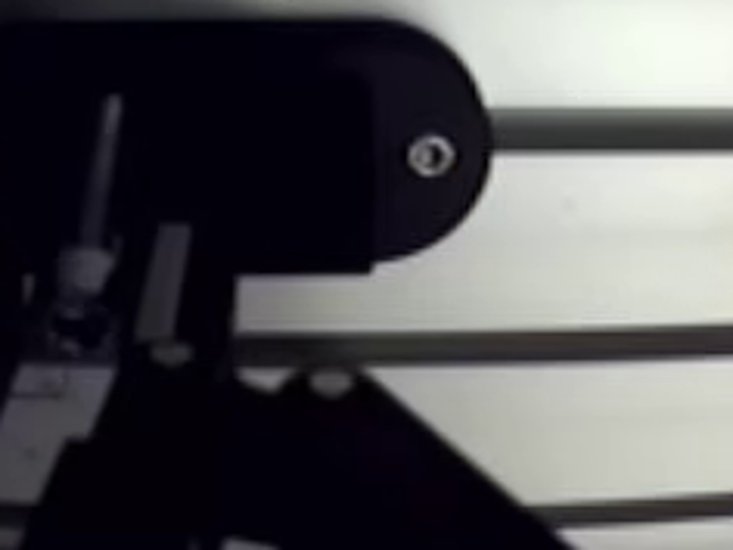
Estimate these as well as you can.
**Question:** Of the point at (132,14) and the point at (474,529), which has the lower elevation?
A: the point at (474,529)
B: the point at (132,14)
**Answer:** B

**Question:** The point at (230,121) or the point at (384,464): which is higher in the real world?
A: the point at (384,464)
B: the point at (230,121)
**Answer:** A

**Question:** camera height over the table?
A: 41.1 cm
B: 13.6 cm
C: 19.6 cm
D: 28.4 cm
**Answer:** C

